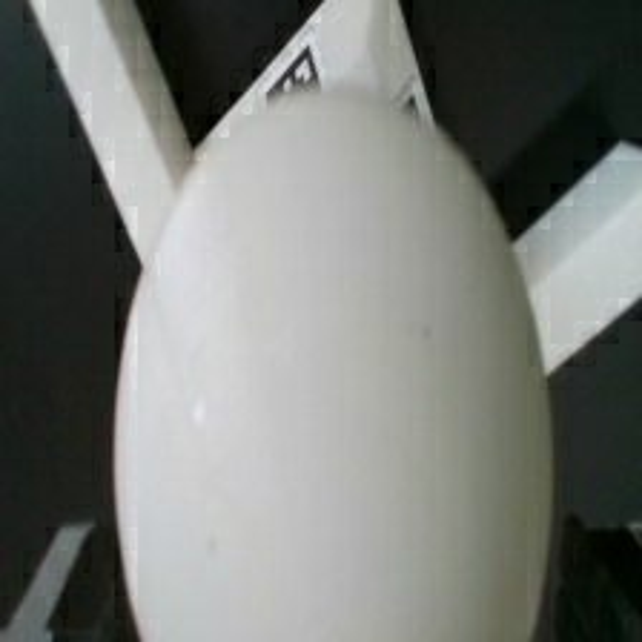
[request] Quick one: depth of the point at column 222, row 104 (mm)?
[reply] About 185 mm from the camera.
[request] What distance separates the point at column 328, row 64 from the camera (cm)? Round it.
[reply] It's roughly 17 cm from the lens.
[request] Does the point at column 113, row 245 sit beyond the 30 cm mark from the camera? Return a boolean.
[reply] false
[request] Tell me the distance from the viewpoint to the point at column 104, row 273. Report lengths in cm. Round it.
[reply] Around 20 cm.
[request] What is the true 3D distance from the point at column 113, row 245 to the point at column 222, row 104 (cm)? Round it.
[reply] Approximately 6 cm.
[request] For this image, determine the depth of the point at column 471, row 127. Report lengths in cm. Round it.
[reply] The point at column 471, row 127 sits about 18 cm away.
